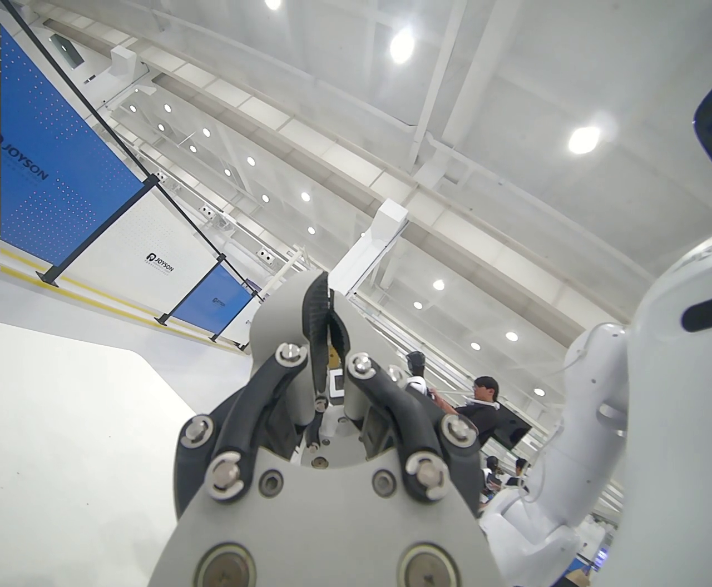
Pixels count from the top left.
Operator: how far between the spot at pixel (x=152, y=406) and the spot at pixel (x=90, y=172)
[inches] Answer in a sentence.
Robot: From the spot at pixel (x=152, y=406) to the spot at pixel (x=90, y=172) it is 85.2 inches.
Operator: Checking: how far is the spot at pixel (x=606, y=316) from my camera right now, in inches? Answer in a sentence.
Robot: Seen from the camera, the spot at pixel (x=606, y=316) lies at a depth of 173.2 inches.
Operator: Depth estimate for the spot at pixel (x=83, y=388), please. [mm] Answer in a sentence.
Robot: Along the camera's viewing axis, the spot at pixel (x=83, y=388) is 390 millimeters out.
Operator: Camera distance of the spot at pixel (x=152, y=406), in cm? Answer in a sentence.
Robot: From the viewpoint of this photo, the spot at pixel (x=152, y=406) is 49.9 centimeters away.
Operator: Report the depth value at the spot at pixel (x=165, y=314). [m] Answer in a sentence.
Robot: Relative to the camera, the spot at pixel (x=165, y=314) sits at a depth of 3.305 meters.
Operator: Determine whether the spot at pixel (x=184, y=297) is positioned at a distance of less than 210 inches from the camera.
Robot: yes
